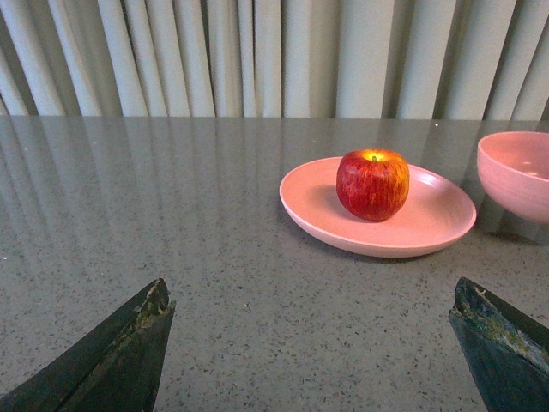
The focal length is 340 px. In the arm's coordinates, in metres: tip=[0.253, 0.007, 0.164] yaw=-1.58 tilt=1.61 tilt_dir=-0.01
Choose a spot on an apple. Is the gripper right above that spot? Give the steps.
Apple: pixel (372, 180)
Spot straight below the gripper: below the picture
Gap right in the picture ≈ 0.082 m
Gap up in the picture ≈ 0.209 m
Picture right, in the arm's axes = (cos(yaw), sin(yaw)) = (cos(-1.58), sin(-1.58)) = (-0.009, -1.000)
Picture up, in the arm's axes = (-sin(yaw), cos(yaw)) = (1.000, -0.009)
Move = gap right · picture right + gap up · picture up = 0.082 · (-0.009, -1.000) + 0.209 · (1.000, -0.009) = (0.208, -0.084) m
Target = tip + move = (0.253, 0.007) + (0.208, -0.084) = (0.461, -0.077) m
Length of the move = √(0.208² + (-0.084)²) = 0.224 m
Lined up (within 0.02 m)? 0.224 ≥ 0.02, so no
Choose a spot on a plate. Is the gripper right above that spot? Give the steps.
Plate: pixel (437, 214)
Spot straight below the gripper: below the picture
Gap right in the picture ≈ 0.164 m
Gap up in the picture ≈ 0.234 m
Picture right, in the arm's axes = (cos(yaw), sin(yaw)) = (cos(-1.58), sin(-1.58)) = (-0.009, -1.000)
Picture up, in the arm's axes = (-sin(yaw), cos(yaw)) = (1.000, -0.009)
Move = gap right · picture right + gap up · picture up = 0.164 · (-0.009, -1.000) + 0.234 · (1.000, -0.009) = (0.233, -0.166) m
Target = tip + move = (0.253, 0.007) + (0.233, -0.166) = (0.486, -0.159) m
Length of the move = √(0.233² + (-0.166)²) = 0.286 m
Lined up (within 0.02 m)? 0.286 ≥ 0.02, so no
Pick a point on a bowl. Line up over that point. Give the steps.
Bowl: pixel (511, 158)
Spot straight below the gripper: below the picture
Gap right in the picture ≈ 0.267 m
Gap up in the picture ≈ 0.295 m
Picture right, in the arm's axes = (cos(yaw), sin(yaw)) = (cos(-1.58), sin(-1.58)) = (-0.009, -1.000)
Picture up, in the arm's axes = (-sin(yaw), cos(yaw)) = (1.000, -0.009)
Move = gap right · picture right + gap up · picture up = 0.267 · (-0.009, -1.000) + 0.295 · (1.000, -0.009) = (0.293, -0.270) m
Target = tip + move = (0.253, 0.007) + (0.293, -0.270) = (0.546, -0.263) m
Length of the move = √(0.293² + (-0.270)²) = 0.398 m
Already lined up (within 0.02 m)? 0.398 ≥ 0.02, so no
